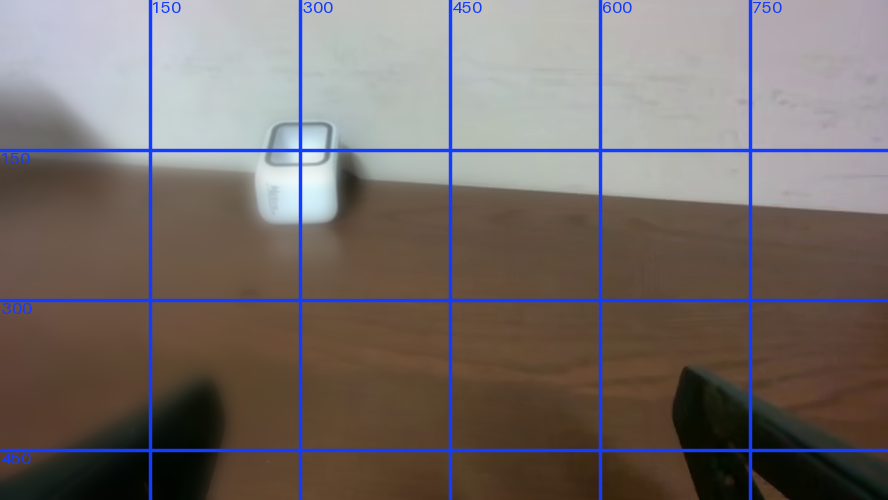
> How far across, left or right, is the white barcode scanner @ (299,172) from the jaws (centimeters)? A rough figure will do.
Left 15 cm.
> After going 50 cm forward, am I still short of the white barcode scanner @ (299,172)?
No.
